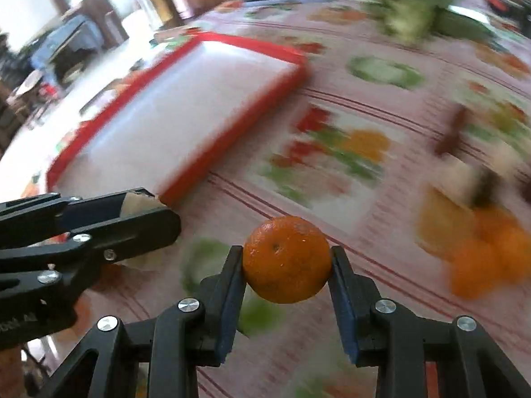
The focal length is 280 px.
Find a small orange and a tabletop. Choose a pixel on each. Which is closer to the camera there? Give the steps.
Small orange: at (287, 259), depth ≈ 9.7 cm
Tabletop: at (377, 99), depth ≈ 23.7 cm
Depths: 9.7 < 23.7
Closer to the camera: small orange
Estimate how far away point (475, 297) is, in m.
0.12
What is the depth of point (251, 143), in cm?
23.9
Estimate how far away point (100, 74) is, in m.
2.44
